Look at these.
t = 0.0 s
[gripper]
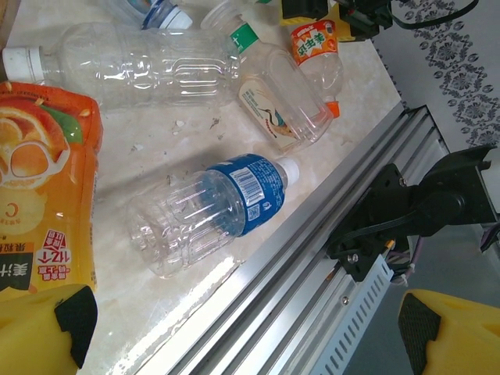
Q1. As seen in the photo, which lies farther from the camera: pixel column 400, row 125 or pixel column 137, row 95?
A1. pixel column 400, row 125

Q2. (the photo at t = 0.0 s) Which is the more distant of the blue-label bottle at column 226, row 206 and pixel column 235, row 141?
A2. pixel column 235, row 141

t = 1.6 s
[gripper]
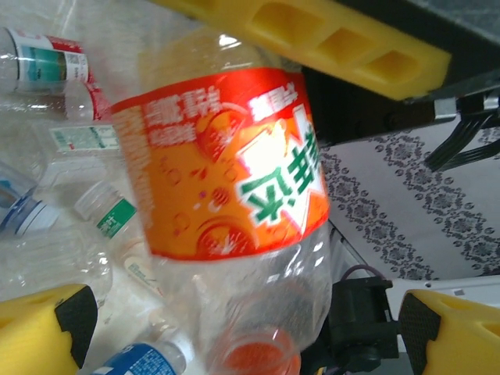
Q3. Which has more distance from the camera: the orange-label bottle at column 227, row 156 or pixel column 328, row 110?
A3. pixel column 328, row 110

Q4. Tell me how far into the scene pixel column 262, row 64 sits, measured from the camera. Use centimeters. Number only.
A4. 6.5

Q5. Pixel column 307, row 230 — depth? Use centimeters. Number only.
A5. 7.5

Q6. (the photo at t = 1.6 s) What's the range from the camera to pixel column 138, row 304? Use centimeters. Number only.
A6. 30.8

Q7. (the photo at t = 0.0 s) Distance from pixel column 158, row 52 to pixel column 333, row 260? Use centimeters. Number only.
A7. 29.1

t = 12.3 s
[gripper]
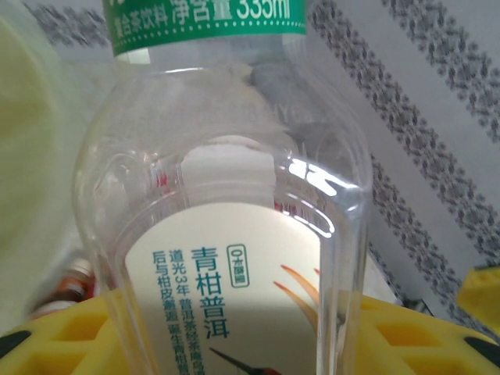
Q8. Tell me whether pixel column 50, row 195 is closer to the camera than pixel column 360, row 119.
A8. yep

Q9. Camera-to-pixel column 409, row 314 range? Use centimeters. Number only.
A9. 7.6

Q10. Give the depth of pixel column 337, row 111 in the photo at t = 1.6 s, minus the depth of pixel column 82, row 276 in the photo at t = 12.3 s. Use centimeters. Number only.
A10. -24.0

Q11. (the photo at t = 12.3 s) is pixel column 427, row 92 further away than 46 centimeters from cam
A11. yep

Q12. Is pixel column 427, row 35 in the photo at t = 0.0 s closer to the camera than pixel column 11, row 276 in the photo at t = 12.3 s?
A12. nope

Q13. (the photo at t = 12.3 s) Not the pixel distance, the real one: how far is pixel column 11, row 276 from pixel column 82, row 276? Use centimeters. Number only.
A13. 7.9

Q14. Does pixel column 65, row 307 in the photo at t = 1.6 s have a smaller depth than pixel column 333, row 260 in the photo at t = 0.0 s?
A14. yep

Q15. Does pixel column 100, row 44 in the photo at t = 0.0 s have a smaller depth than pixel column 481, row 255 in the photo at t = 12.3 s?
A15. yep

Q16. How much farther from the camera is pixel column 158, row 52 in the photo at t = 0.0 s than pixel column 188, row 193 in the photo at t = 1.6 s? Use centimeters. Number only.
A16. 16.7

